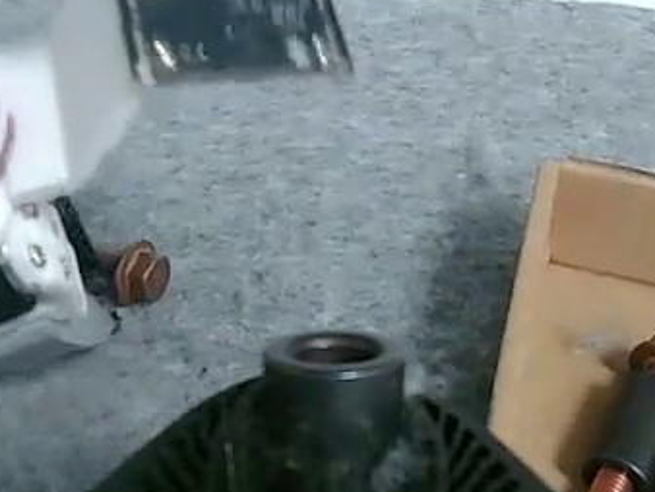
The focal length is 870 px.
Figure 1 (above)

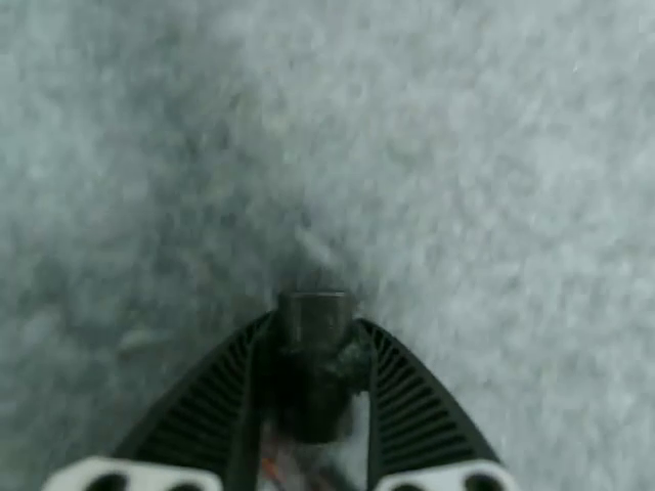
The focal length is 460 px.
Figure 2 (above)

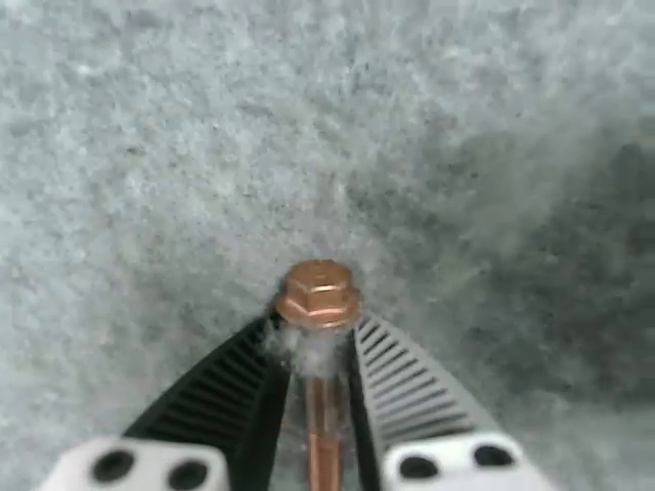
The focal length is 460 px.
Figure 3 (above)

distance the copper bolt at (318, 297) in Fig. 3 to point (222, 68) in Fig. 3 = 5.1 centimeters
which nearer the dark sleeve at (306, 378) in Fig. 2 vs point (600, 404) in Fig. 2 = The dark sleeve at (306, 378) in Fig. 2
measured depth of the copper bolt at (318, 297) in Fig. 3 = 10.3 centimeters
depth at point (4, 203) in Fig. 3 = 10.5 centimeters
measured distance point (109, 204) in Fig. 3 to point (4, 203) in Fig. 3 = 2.4 centimeters
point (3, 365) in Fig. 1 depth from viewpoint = 22.7 centimeters
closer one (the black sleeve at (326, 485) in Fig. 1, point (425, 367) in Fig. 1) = The black sleeve at (326, 485) in Fig. 1
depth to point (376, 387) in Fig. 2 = 10.2 centimeters
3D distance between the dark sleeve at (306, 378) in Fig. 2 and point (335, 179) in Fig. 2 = 5.8 centimeters
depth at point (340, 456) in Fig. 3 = 12.3 centimeters
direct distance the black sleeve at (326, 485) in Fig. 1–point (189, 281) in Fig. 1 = 17.4 centimeters
